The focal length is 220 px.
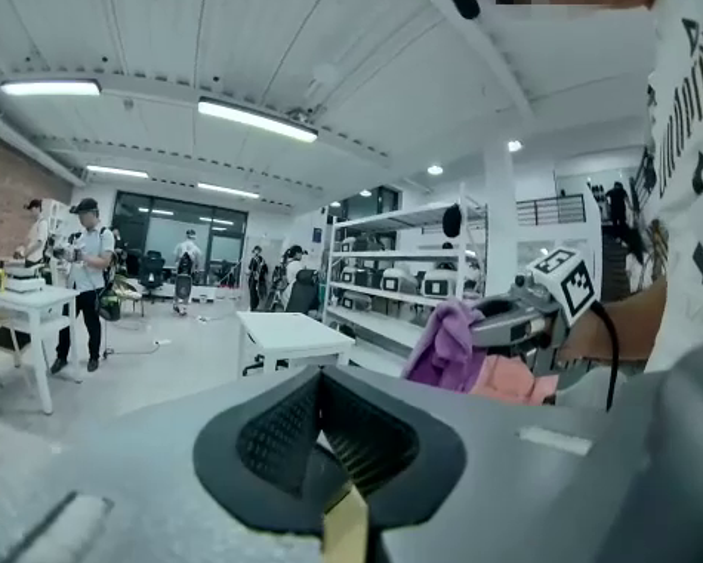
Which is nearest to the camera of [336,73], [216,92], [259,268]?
[336,73]

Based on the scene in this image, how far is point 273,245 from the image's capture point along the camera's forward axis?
18.372ft

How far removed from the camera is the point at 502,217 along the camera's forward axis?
1981 millimetres

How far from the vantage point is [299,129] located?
1.904 meters

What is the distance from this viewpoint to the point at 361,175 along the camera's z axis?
3751mm

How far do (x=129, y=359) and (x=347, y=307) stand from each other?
9.547ft

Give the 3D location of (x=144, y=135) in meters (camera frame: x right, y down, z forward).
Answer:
(-3.064, -2.162, 2.058)

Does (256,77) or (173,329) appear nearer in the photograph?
(256,77)

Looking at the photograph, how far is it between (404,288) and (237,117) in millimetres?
2392

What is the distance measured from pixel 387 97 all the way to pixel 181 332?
4.132 meters

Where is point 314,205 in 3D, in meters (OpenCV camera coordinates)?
(-0.866, -1.839, 5.131)

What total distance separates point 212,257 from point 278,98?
172.25 inches

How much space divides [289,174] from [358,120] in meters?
2.127

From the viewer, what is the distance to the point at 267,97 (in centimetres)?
179.9

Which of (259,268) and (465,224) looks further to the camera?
(259,268)

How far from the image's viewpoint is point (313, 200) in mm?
5096

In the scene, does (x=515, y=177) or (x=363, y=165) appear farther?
(x=515, y=177)

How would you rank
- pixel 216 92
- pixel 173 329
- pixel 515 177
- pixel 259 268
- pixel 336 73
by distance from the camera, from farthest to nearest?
pixel 515 177, pixel 259 268, pixel 173 329, pixel 216 92, pixel 336 73

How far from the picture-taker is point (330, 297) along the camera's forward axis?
346.7cm

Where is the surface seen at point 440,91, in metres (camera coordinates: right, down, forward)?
(0.922, -1.762, 1.667)

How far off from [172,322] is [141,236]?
266.1 cm

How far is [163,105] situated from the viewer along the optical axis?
5.237 ft

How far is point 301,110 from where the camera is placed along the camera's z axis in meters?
1.620
